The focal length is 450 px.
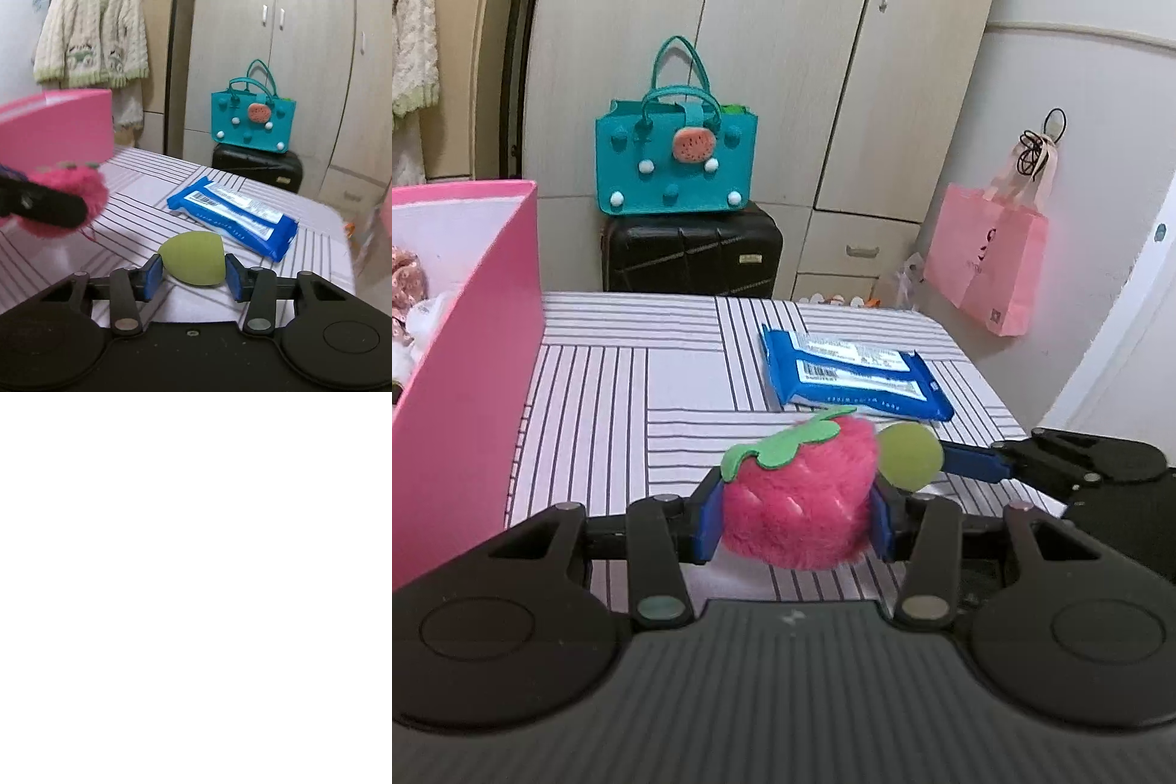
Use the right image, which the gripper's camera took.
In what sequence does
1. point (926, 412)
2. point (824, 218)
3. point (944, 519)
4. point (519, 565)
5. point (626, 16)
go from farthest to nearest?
1. point (824, 218)
2. point (626, 16)
3. point (926, 412)
4. point (944, 519)
5. point (519, 565)

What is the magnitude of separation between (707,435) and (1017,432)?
0.241 meters

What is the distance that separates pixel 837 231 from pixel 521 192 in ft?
3.290

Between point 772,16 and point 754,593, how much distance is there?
101.4cm

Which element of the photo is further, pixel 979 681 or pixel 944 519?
pixel 944 519

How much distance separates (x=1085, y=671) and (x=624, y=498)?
0.691ft

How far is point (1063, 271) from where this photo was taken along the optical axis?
735mm

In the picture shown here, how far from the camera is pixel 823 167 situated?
990 millimetres

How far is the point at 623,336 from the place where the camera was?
309 mm

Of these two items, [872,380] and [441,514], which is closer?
[441,514]

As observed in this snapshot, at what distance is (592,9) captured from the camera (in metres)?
0.581

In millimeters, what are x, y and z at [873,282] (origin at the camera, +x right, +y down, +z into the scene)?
(260, -320, 1277)

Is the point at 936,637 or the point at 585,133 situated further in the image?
the point at 585,133

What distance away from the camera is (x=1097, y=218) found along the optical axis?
2.102 feet

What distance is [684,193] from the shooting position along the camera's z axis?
778 mm

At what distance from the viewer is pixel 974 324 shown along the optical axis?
3.296ft

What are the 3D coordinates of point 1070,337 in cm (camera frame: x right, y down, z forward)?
(54.8, -10.0, 73.5)

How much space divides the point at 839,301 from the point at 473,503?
1.174 metres

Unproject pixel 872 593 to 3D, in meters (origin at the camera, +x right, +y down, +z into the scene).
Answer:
(0.042, 0.098, 0.202)

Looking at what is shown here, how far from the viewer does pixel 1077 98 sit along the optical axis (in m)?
0.628

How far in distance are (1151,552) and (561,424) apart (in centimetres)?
29.4

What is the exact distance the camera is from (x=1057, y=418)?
81.5 cm

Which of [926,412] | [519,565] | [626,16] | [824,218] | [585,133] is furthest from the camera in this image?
[824,218]
